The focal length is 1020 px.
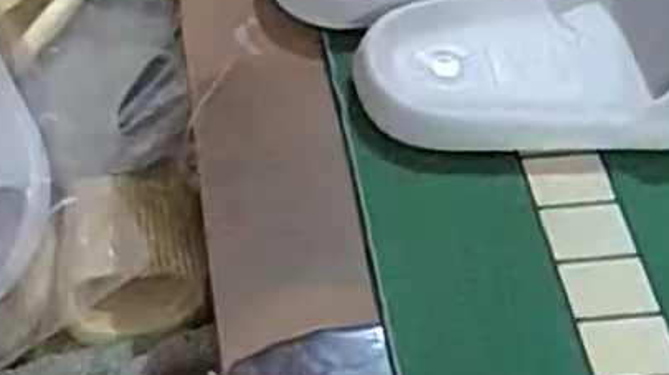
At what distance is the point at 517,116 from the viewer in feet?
1.712

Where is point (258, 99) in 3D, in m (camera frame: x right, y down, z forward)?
(-0.042, -0.048, 0.561)

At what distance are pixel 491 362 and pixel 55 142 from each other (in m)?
0.322

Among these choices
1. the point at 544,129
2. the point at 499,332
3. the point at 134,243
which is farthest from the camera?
the point at 134,243

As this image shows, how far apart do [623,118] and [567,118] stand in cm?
2.6

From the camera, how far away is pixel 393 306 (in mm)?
465

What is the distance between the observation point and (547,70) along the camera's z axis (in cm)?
53.4

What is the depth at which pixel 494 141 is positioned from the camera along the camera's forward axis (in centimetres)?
51.9

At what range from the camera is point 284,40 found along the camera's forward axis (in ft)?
1.845

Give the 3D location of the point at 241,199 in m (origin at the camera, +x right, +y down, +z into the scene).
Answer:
(-0.048, 0.006, 0.526)

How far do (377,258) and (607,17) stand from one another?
0.613 feet

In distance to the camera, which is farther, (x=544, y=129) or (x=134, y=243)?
(x=134, y=243)

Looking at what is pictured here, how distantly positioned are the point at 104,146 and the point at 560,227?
0.291 meters

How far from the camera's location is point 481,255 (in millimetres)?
484

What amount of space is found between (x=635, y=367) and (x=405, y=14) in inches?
8.35

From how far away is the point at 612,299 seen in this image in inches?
18.88

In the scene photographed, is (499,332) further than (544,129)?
No

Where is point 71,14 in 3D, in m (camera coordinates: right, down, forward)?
(-0.194, -0.129, 0.745)

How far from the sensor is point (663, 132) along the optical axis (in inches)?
20.63

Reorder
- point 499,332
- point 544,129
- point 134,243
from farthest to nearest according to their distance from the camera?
point 134,243 → point 544,129 → point 499,332

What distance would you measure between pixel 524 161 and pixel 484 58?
0.059m

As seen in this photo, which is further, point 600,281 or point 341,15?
point 341,15

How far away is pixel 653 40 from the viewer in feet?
1.730
